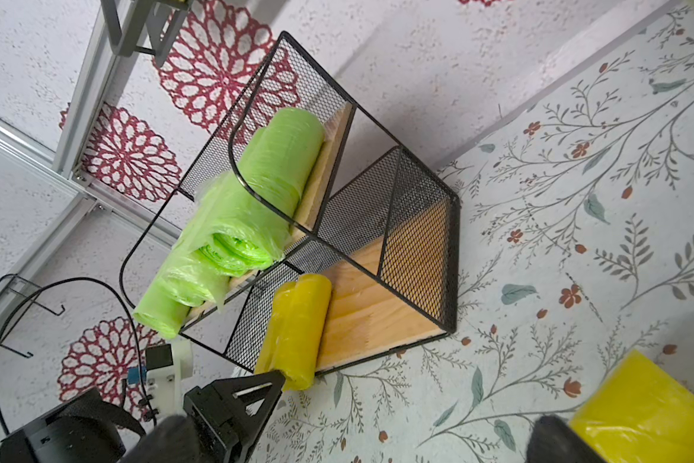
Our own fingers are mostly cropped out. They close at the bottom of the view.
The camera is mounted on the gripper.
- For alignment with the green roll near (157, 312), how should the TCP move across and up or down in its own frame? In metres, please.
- Left 0.226 m / down 0.196 m
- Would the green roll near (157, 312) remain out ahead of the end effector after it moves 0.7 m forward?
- No
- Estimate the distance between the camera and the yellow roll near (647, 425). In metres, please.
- 0.177 m
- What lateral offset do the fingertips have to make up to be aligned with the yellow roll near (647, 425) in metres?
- Right 0.127 m
